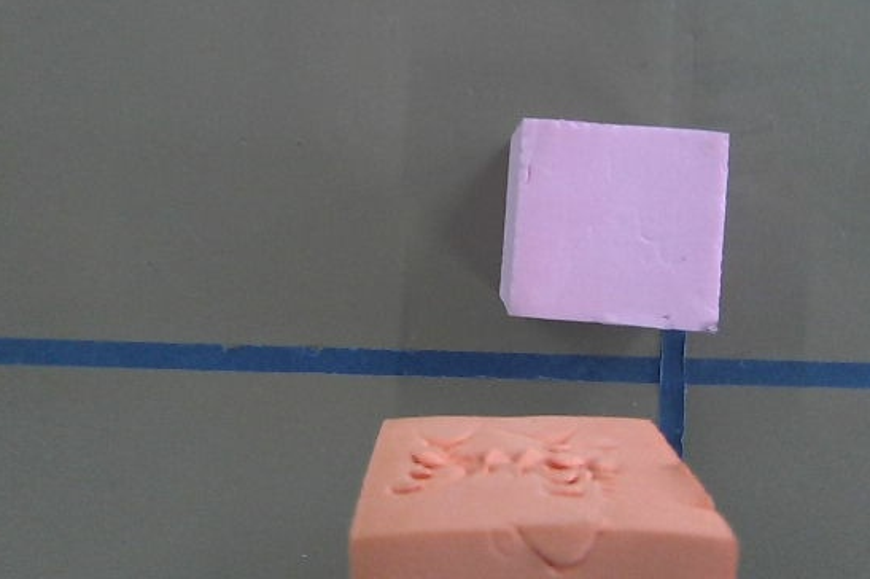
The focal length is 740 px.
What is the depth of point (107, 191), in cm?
27.2
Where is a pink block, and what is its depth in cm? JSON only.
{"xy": [614, 205], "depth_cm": 21.8}
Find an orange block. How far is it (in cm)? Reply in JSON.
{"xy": [469, 498], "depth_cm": 12.6}
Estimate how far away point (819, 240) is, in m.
0.278
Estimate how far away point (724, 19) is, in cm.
28.0
